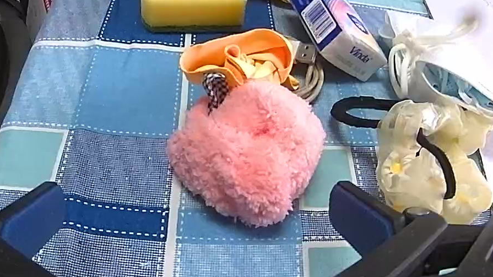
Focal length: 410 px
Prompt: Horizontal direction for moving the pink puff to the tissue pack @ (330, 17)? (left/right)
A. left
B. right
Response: B

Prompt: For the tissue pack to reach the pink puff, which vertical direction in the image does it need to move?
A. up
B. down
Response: B

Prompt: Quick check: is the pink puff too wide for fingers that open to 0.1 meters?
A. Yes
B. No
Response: B

